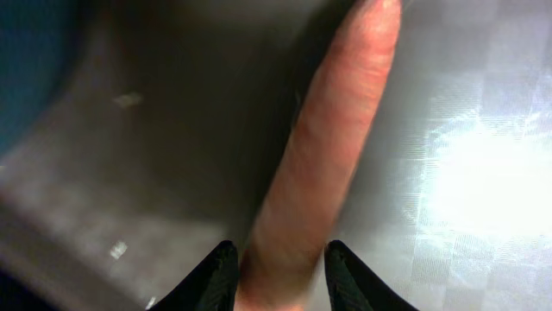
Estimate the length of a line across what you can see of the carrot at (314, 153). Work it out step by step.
Real size ≈ 2.2 cm
Endpoints: (288, 143), (355, 169)
Size in the image = √((355 - 288)² + (169 - 143)²) = 72 px
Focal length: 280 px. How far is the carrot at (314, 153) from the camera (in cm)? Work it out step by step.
Depth = focal length · real size / size in the image = 280 · 2.2 / 72 = 8.6 cm
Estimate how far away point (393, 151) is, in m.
0.087
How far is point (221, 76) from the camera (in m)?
0.089
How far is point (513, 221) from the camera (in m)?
0.088
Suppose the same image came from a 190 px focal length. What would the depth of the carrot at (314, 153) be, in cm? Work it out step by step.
Depth = focal length · real size / size in the image = 190 · 2.2 / 72 = 5.8 cm
